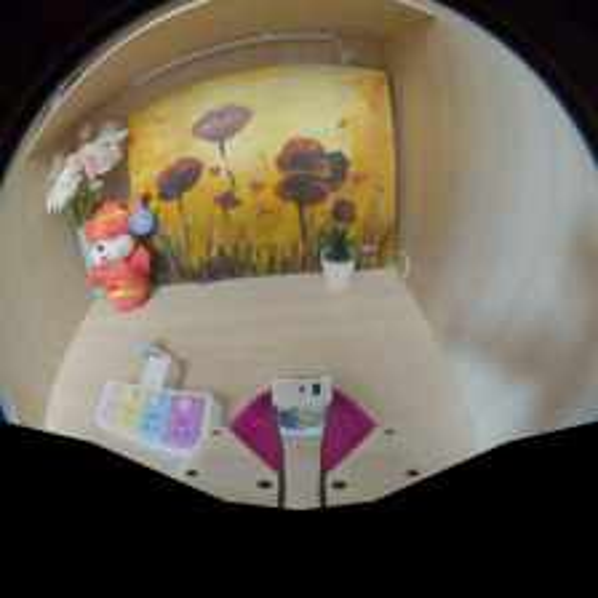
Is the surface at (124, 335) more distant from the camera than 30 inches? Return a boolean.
False
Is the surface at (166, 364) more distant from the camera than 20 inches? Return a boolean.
False
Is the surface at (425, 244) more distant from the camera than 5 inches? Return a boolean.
True
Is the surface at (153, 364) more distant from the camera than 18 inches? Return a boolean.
False
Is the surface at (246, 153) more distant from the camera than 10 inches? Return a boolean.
True
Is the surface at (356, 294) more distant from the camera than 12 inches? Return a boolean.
True
